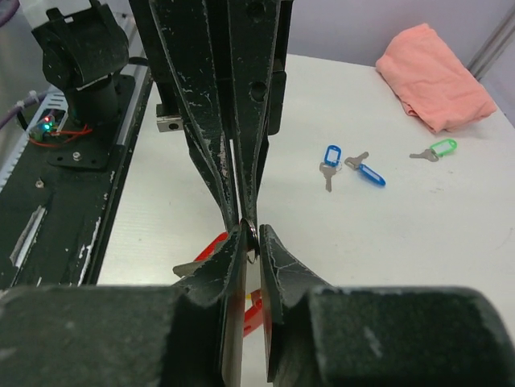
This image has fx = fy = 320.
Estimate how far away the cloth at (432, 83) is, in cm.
60.9
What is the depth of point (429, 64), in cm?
59.5
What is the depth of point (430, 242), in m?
0.417
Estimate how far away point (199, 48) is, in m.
0.129
